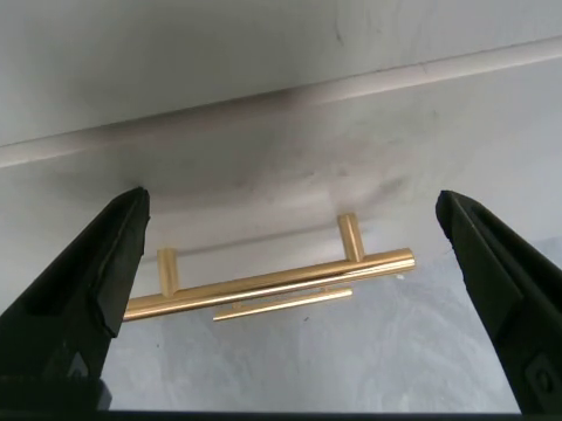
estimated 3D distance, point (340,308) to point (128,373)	36.6 centimeters
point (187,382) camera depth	60.7 centimeters
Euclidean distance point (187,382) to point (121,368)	11.5 centimeters
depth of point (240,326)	63.0 centimeters
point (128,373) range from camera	61.8 centimeters
